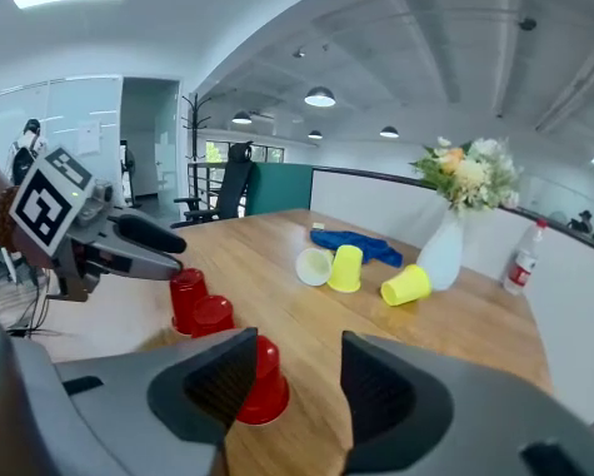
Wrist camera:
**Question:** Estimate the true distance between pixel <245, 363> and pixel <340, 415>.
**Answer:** Looks like 6 in.

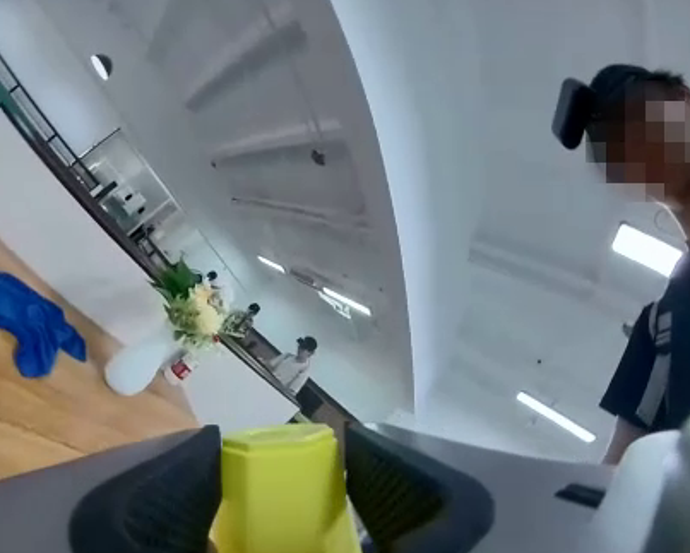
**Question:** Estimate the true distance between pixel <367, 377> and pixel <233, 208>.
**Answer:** Looks like 189 in.

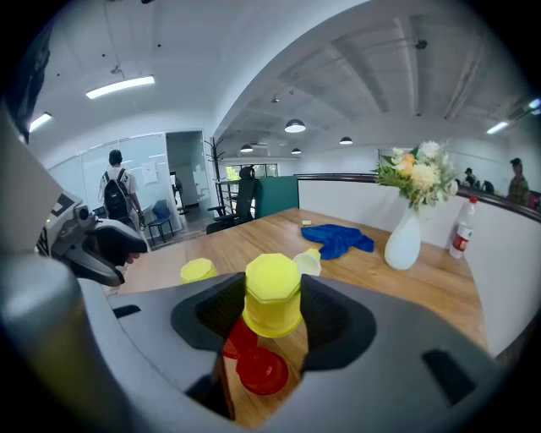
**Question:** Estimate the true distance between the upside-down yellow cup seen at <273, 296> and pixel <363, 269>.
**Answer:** Looks like 14 in.

